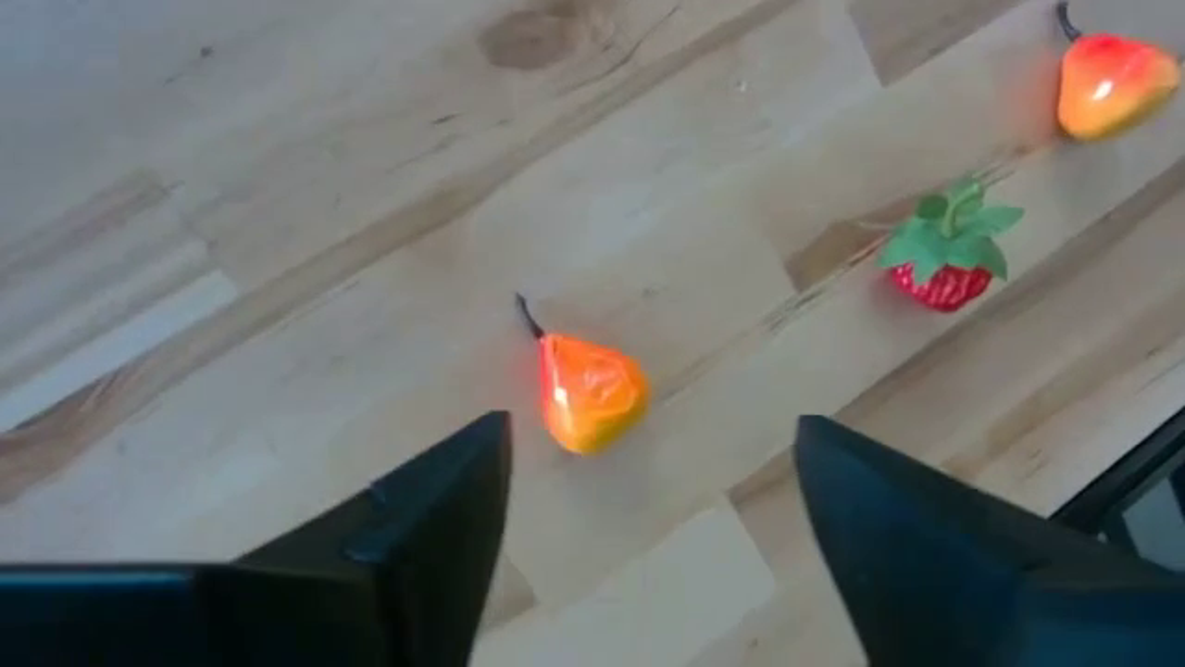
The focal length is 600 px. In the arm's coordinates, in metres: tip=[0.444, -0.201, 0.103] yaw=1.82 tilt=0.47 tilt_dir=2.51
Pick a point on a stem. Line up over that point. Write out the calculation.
Stem: at (530, 321)
Going straight down, the gripper lands at: (555, 395)
Error right in the picture ≈ 0.000 m
Error up in the picture ≈ 0.020 m
Picture right, in the arm's axes = (cos(yaw), sin(yaw)) = (cos(1.82), sin(1.82)) = (-0.247, 0.969)
Picture up, in the arm's axes = (-sin(yaw), cos(yaw)) = (-0.969, -0.247)
Move = error right * picture right + error up * picture up = 0.000 * (-0.247, 0.969) + 0.020 * (-0.969, -0.247) = (-0.019, -0.005) m
Target = tip + move = (0.444, -0.201) + (-0.019, -0.005) = (0.425, -0.206) m
Length of the move = sqrt((-0.019)^2 + (-0.005)^2) = 0.01965 m
Already lined up (within 0.02 m)? 0.01965 < 0.02, so yes
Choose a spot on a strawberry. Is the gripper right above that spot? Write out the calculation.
Strawberry: at (945, 260)
Going straight down, the gripper lands at: (555, 395)
Error right in the picture ≈ 0.123 m
Error up in the picture ≈ 0.039 m
Picture right, in the arm's axes = (cos(yaw), sin(yaw)) = (cos(1.82), sin(1.82)) = (-0.247, 0.969)
Picture up, in the arm's axes = (-sin(yaw), cos(yaw)) = (-0.969, -0.247)
Move = error right * picture right + error up * picture up = 0.123 * (-0.247, 0.969) + 0.039 * (-0.969, -0.247) = (-0.068, 0.110) m
Target = tip + move = (0.444, -0.201) + (-0.068, 0.110) = (0.376, -0.091) m
Length of the move = sqrt((-0.068)^2 + 0.110^2) = 0.129 m
Lined up (within 0.02 m)? 0.129 >= 0.02, so no
